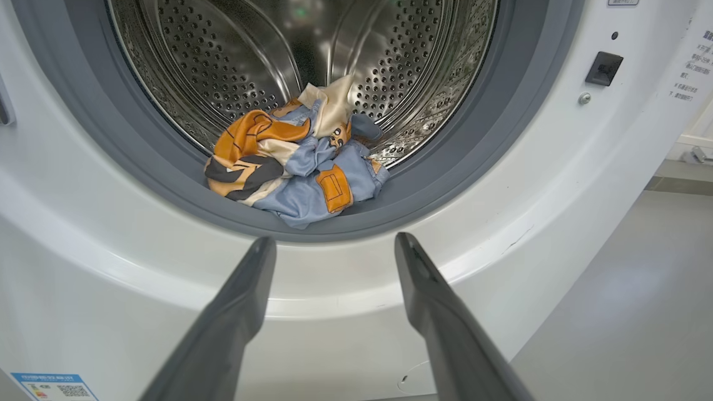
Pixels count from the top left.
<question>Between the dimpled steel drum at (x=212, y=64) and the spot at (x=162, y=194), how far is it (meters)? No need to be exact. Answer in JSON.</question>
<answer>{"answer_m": 0.37}</answer>
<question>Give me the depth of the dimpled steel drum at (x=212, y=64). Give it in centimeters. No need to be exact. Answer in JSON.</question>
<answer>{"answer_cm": 49}</answer>
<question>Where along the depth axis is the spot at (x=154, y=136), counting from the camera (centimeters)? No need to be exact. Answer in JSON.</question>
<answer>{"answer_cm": 21}</answer>
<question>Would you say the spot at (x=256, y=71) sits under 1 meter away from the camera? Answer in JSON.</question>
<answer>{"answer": true}</answer>
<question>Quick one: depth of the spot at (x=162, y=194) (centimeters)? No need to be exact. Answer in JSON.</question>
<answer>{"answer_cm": 21}</answer>
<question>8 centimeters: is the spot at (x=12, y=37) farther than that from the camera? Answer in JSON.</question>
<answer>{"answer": true}</answer>
